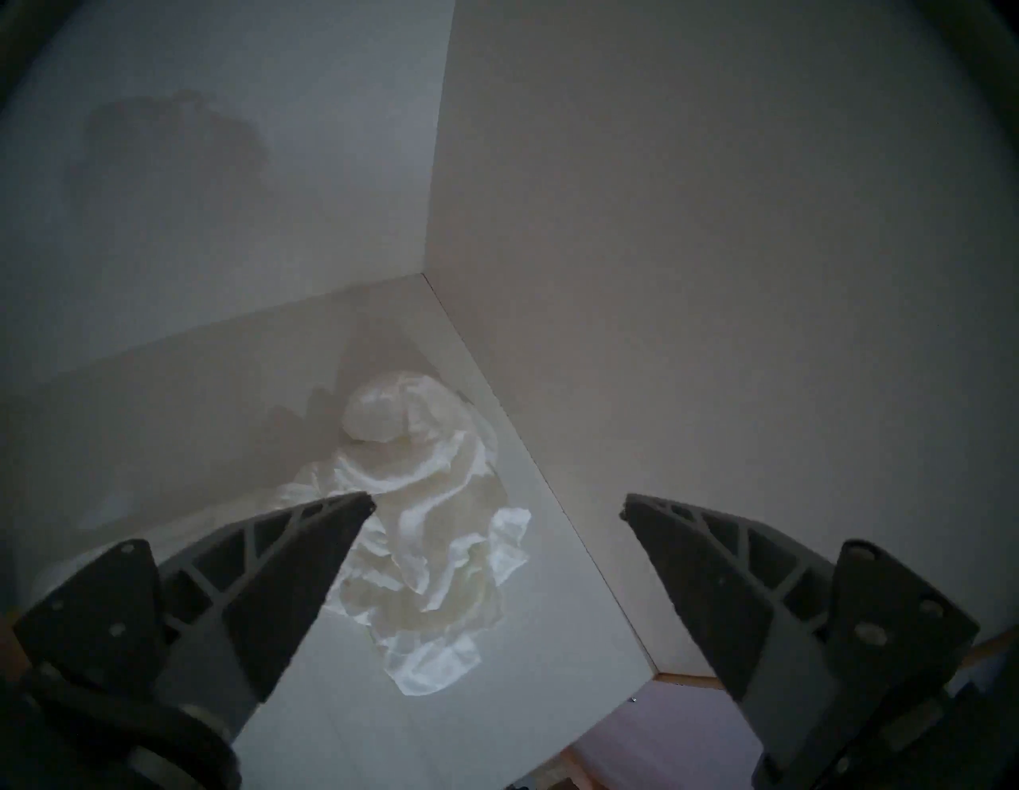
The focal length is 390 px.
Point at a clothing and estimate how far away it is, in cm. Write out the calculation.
Pixel: (424, 523)
Edges: (333, 597), (494, 463)
Apparent span = √((494 − 333)² + (597 − 463)²) = 209 px
True span ≈ 17.4 cm
Depth = focal length × true span / apparent span = 390 × 17.4 / 209 = 32.5 cm
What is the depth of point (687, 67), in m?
0.15
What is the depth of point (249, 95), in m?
0.25
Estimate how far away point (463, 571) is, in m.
0.30
